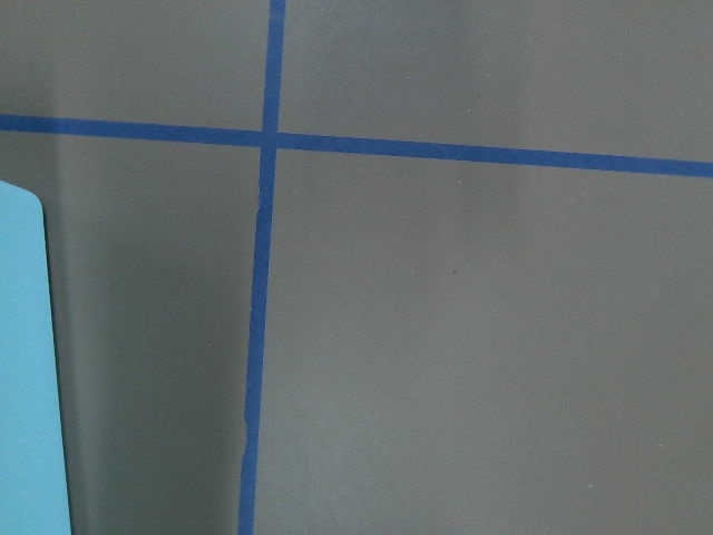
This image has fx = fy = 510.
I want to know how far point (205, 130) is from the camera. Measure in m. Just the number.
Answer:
0.33
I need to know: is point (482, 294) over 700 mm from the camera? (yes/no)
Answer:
No
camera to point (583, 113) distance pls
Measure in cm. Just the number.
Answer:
34
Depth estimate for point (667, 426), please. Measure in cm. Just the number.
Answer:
35
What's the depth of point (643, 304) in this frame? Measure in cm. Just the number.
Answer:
35
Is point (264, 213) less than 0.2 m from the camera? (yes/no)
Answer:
No
